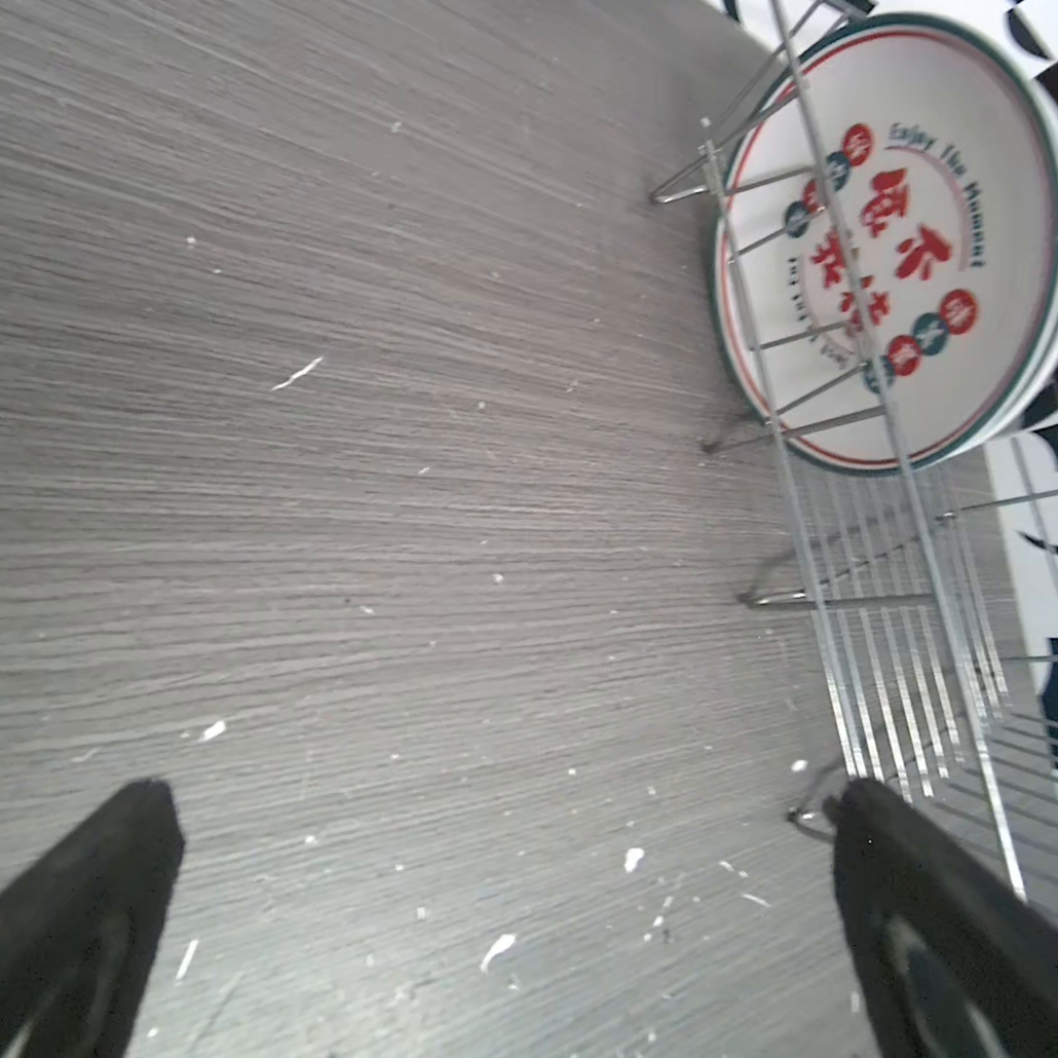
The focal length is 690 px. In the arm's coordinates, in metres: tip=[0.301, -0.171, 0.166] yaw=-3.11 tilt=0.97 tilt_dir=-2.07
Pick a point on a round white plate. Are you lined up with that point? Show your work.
Round white plate: pixel (933, 125)
Spot straight below the gripper: (191, 752)
Offset right in the image ≈ 0.239 m
Offset up in the image ≈ 0.232 m
Image right, in the arm's axes = (cos(yaw), sin(yaw)) = (cos(-3.11), sin(-3.11)) = (-1.000, -0.032)
Image up, in the arm's axes = (-sin(yaw), cos(yaw)) = (0.032, -1.000)
Move = offset right × image right + offset up × image up = 0.239 × (-1.000, -0.032) + 0.232 × (0.032, -1.000) = (-0.232, -0.240) m
New position = tip + move = (0.301, -0.171) + (-0.232, -0.240) = (0.069, -0.411) m
Distance to move = √((-0.232)² + (-0.240)²) = 0.334 m
Lined up (within 0.02 m)? 0.334 ≥ 0.02, so no
